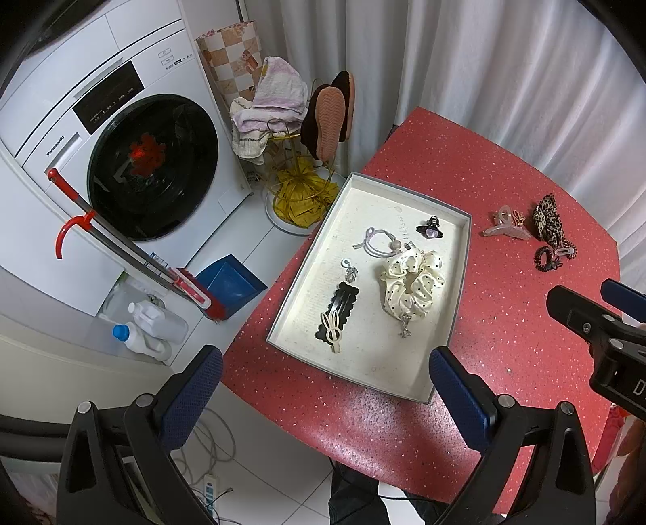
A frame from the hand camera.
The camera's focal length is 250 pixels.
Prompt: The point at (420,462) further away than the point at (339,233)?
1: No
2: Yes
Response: 1

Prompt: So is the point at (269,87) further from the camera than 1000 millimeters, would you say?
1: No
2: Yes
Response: 1

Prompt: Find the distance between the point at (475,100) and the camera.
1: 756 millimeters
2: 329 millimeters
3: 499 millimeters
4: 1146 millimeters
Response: 3

